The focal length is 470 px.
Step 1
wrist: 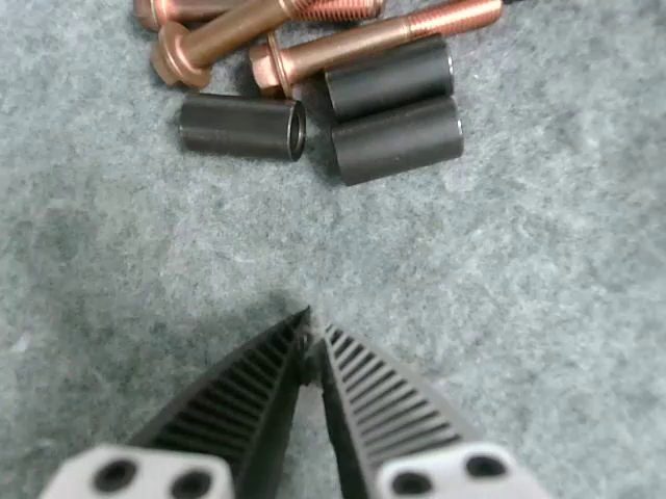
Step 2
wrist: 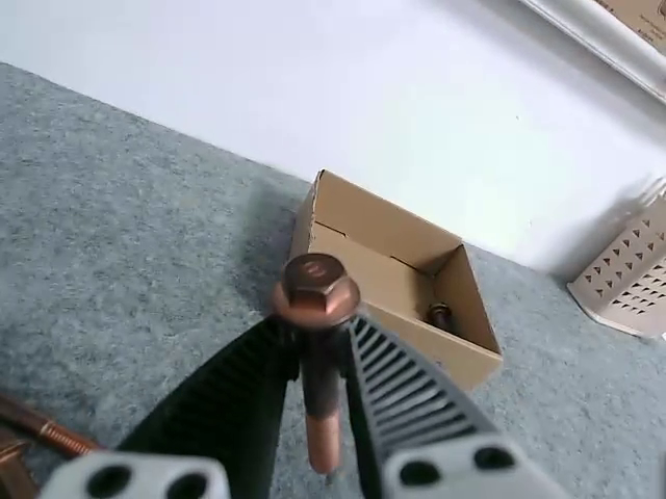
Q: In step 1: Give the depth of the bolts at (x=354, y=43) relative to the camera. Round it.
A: 5 inches.
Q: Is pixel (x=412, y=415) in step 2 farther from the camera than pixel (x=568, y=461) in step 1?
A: No.
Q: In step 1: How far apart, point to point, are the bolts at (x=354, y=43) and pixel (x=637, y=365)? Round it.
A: 5 inches.
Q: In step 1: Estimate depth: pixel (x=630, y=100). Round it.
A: 5 inches.
